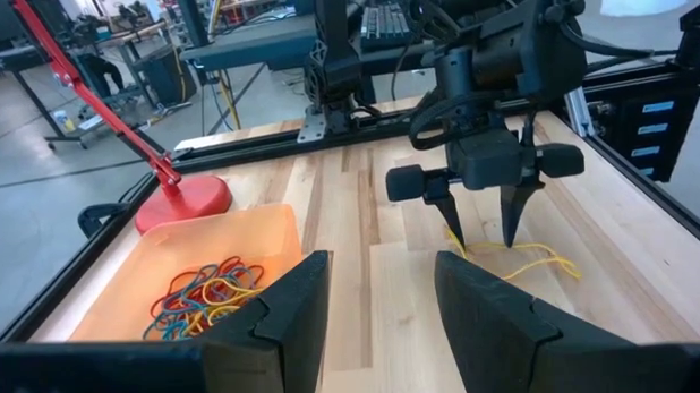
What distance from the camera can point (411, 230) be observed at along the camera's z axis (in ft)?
1.453

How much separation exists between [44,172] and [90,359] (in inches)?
173.87

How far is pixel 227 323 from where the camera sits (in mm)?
63

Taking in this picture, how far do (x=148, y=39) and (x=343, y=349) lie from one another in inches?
189.20

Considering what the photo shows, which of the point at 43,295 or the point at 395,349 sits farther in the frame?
the point at 43,295

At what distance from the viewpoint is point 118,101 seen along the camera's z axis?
12.849 ft

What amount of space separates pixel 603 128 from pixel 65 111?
181.75 inches

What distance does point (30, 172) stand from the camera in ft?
11.430

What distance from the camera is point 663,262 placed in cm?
33.4

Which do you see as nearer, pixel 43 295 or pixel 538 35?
pixel 538 35

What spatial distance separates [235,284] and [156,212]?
0.750 feet

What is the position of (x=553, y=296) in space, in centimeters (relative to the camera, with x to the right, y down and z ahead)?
(18.4, 9.0, 32.8)

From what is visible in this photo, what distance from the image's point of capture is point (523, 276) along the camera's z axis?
352 mm

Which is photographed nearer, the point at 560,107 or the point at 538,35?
the point at 538,35

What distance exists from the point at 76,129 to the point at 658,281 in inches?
181.01

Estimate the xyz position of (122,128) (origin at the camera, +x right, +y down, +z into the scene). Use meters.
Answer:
(-0.340, -0.102, 0.547)

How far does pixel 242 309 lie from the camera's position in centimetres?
6.8

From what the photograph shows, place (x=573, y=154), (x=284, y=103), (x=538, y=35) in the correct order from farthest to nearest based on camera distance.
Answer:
(x=284, y=103)
(x=573, y=154)
(x=538, y=35)

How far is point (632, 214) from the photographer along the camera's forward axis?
39.0 cm

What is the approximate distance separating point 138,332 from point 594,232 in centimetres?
49.5

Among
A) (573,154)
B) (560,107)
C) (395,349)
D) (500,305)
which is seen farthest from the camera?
(560,107)

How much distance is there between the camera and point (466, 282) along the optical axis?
8.3 centimetres

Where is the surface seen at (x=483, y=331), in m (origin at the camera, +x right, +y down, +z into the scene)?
(0.028, 0.028, 0.075)
